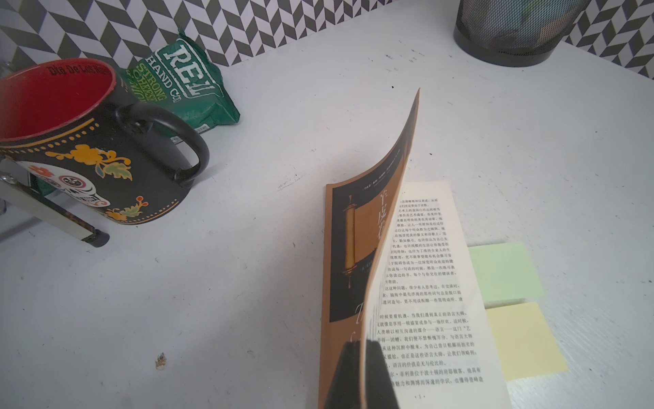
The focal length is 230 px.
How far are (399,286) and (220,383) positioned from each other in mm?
177

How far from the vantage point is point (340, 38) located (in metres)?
0.469

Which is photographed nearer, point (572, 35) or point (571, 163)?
point (571, 163)

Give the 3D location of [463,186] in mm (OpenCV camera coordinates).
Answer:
(152, -30, 280)

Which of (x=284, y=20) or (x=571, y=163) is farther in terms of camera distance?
(x=284, y=20)

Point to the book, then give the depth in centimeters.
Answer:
(424,284), 22.5 centimeters

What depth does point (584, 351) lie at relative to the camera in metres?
0.197

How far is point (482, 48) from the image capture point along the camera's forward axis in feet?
1.338

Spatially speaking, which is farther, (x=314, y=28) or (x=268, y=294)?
(x=314, y=28)

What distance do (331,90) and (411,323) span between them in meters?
0.344

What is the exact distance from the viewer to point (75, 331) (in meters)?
0.218

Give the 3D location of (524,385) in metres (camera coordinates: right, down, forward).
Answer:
(0.152, 0.132, 0.186)

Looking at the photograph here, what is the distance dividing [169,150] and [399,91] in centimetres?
33.7

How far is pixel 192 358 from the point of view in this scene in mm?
205

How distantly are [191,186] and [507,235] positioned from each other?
14.80 inches

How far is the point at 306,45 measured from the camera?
458 mm

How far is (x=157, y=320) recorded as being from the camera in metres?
0.220

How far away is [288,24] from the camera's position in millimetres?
445
